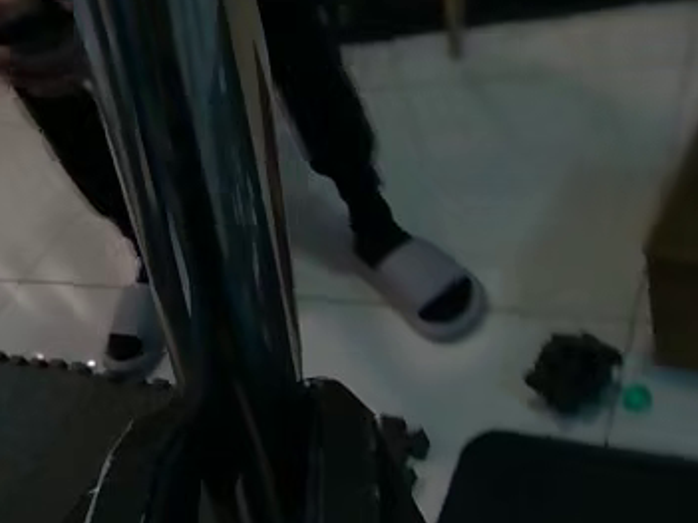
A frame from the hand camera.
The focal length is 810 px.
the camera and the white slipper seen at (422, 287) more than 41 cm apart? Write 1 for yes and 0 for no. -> 1
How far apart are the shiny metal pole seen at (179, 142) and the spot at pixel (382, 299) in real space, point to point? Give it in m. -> 0.955 m
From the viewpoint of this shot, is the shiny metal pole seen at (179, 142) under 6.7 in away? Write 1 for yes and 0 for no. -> 1
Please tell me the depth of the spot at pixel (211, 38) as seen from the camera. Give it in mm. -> 86 mm
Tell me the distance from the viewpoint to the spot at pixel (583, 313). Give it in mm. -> 917 mm
